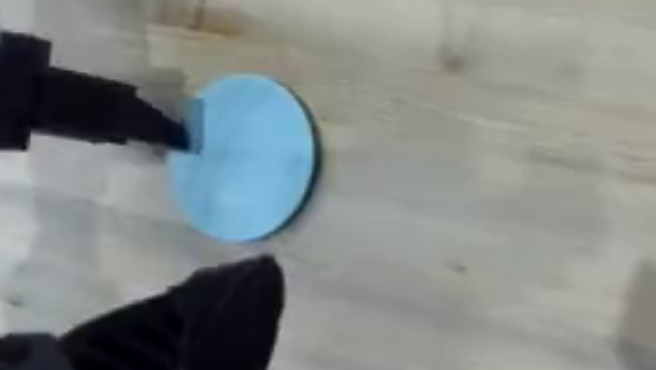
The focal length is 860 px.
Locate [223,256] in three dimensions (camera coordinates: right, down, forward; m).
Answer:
(-0.070, 0.050, 0.612)

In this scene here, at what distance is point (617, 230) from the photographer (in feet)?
1.60

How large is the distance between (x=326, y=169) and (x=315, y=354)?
12.3 centimetres

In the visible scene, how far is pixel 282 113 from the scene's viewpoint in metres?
0.59

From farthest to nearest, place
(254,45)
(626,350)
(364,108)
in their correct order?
(254,45) → (364,108) → (626,350)

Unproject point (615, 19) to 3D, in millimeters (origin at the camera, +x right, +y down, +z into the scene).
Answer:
(172, -100, 498)

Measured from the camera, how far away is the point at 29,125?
53.4 cm

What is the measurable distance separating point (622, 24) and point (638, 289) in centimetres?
15.9

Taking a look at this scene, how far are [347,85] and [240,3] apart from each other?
10.6 cm

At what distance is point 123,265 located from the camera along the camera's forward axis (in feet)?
2.14

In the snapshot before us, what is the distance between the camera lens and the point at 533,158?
51.4cm

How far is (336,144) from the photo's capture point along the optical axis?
0.58 metres

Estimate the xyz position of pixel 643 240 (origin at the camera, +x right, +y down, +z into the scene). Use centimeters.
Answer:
(18.3, 3.2, 47.9)

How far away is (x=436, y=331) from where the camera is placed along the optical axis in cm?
53.4

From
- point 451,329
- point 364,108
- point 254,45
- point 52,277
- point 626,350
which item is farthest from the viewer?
point 52,277

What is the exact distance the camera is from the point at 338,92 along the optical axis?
0.58 m

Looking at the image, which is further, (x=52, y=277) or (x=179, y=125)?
(x=52, y=277)

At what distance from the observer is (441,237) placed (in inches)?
21.20

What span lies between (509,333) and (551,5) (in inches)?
8.03

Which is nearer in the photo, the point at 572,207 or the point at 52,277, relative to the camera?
the point at 572,207

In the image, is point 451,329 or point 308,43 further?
point 308,43

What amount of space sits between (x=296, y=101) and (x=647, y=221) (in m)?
0.24

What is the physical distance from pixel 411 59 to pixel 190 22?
175 millimetres
